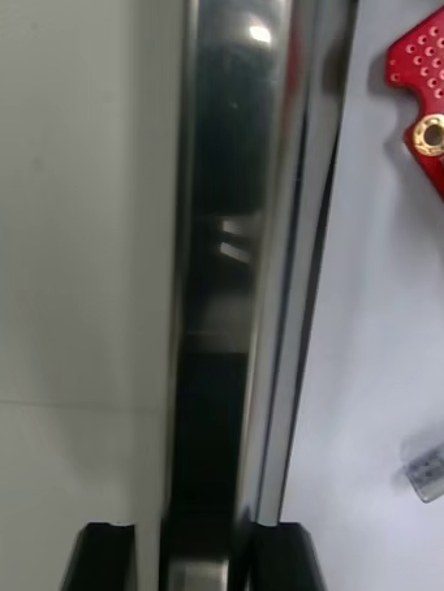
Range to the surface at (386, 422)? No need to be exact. About 11 cm
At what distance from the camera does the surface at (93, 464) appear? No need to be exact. About 11 cm
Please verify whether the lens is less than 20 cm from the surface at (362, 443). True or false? True
